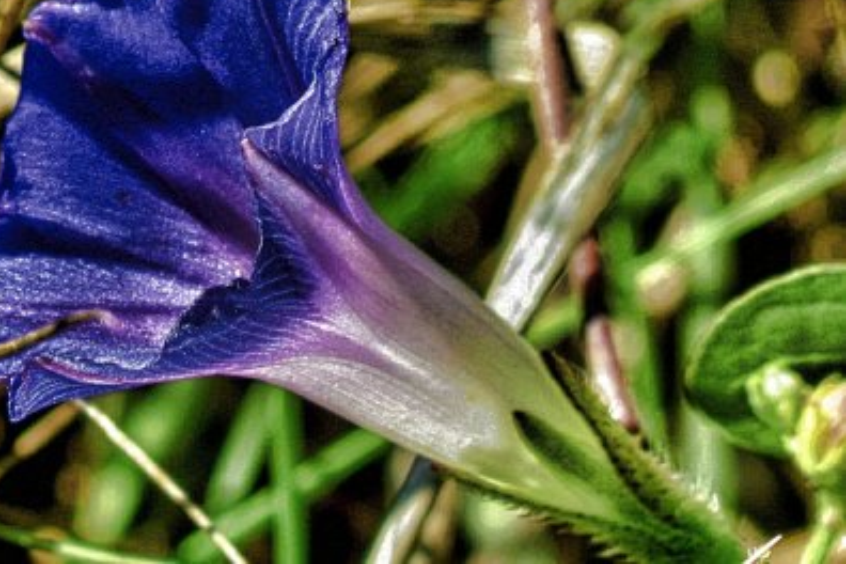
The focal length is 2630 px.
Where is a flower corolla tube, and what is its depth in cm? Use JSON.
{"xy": [231, 229], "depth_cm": 17.6}
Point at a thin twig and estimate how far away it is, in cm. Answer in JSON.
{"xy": [601, 334], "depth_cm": 20.1}
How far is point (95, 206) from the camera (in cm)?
17.7
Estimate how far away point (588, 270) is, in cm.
20.2
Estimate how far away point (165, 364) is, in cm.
16.4
